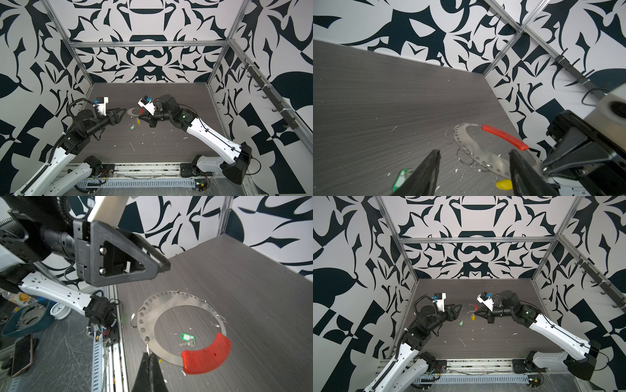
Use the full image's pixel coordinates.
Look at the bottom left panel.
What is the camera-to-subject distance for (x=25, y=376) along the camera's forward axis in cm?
45.8

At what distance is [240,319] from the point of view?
14.75 inches

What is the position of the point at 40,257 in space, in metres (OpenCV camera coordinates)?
(-0.183, -0.059, 0.184)

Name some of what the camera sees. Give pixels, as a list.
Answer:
- small silver split ring [147,349]
- red plastic sleeve [206,359]

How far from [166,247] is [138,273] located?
24.63 inches

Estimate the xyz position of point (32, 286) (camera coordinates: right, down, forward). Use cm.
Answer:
(-36.1, -2.4, 33.9)

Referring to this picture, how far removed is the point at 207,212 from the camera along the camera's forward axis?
2.015ft

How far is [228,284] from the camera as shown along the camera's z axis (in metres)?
0.46

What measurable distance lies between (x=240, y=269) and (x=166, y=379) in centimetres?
60.1

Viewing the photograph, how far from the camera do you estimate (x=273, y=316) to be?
355 mm

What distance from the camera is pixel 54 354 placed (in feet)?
1.58

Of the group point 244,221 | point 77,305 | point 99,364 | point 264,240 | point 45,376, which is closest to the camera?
point 77,305

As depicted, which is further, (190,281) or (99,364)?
(190,281)

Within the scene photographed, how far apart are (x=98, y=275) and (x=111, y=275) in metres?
0.02

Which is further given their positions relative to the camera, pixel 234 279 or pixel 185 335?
pixel 234 279

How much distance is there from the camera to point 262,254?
1.657 ft

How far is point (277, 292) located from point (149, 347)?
21.52 inches

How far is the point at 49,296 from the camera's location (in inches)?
14.18
